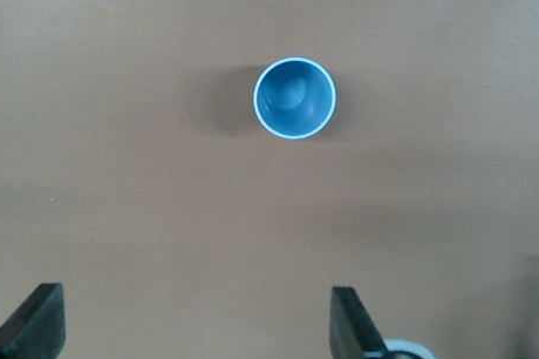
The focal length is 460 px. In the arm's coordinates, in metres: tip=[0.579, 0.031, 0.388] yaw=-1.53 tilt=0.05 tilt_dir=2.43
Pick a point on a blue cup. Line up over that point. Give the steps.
Blue cup: at (294, 92)
Going straight down, the gripper lands at: (230, 132)
Error right in the picture: about 0.077 m
Error up in the picture: about 0.049 m
Picture right, in the arm's axes = (cos(yaw), sin(yaw)) = (cos(-1.53), sin(-1.53)) = (0.041, -0.999)
Picture up, in the arm's axes = (-sin(yaw), cos(yaw)) = (0.999, 0.041)
Move = error right * picture right + error up * picture up = 0.077 * (0.041, -0.999) + 0.049 * (0.999, 0.041) = (0.052, -0.075) m
Goal = tip + move = (0.579, 0.031) + (0.052, -0.075) = (0.631, -0.044) m
Length of the move = sqrt(0.052^2 + (-0.075)^2) = 0.091 m
Lined up to begin with (within 0.02 m)? 0.091 >= 0.02, so no
